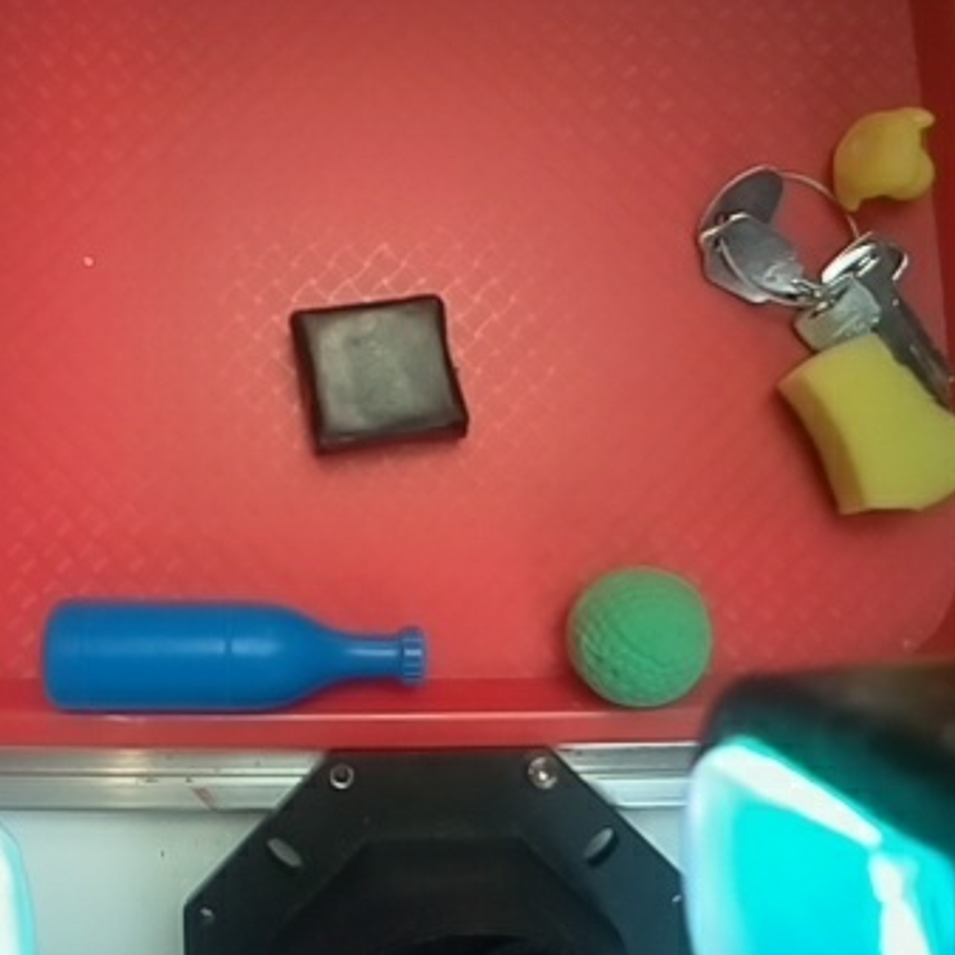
Give the pixel coordinates of a black block.
Answer:
x=377, y=371
Locate the blue bottle and estimate the distance from the camera (cm).
Answer:
x=227, y=656, 26.5 centimeters
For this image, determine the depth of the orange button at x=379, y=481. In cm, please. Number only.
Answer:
not visible
